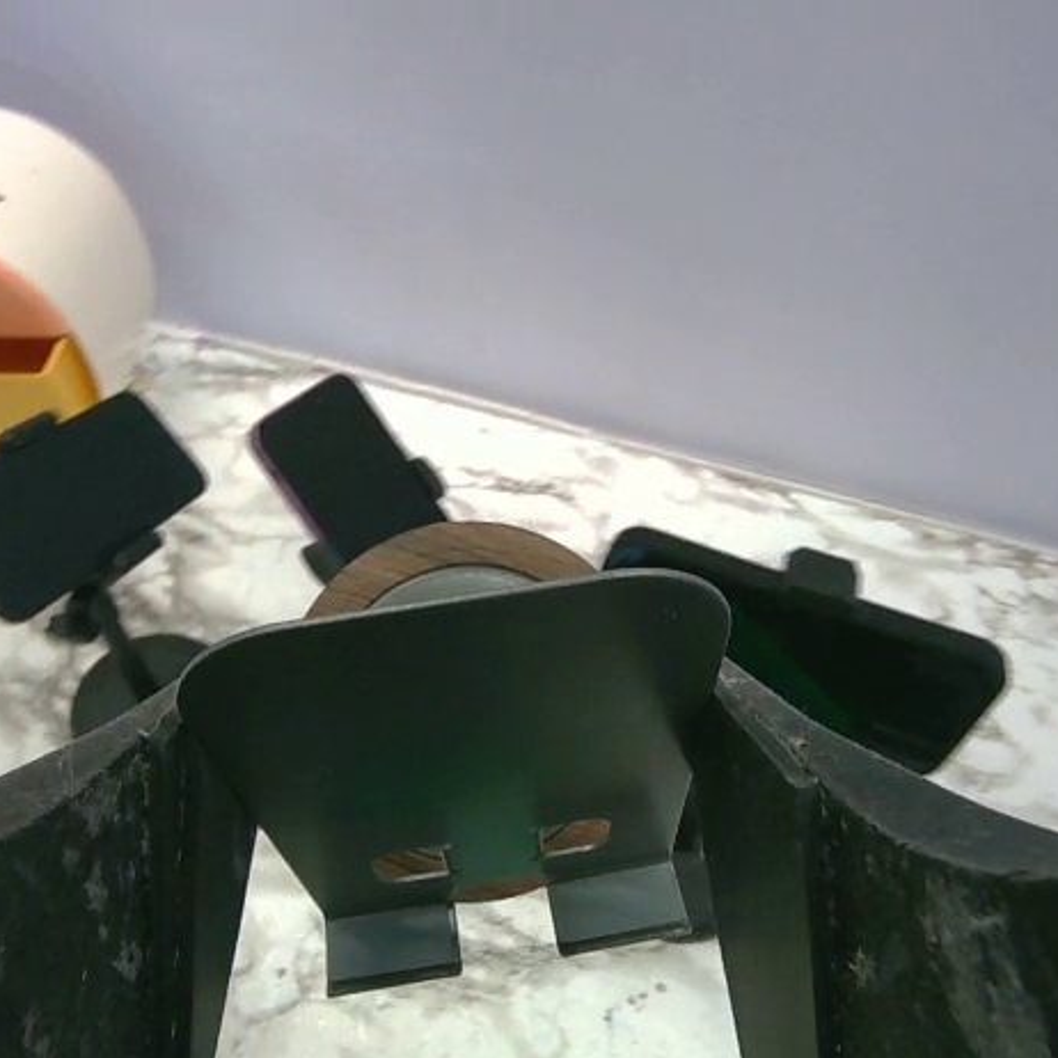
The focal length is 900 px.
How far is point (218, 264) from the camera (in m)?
0.819
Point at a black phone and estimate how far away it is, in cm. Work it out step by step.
Location: (30, 525)
Endpoints: (26, 443), (101, 571)
Apparent size = √((101 − 26)² + (571 − 443)²) = 148 px
Actual size ≈ 7.3 cm
Depth = focal length × actual size / apparent size = 900 × 7.3 / 148 = 44.4 cm
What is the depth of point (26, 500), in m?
0.430
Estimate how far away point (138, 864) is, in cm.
9.5
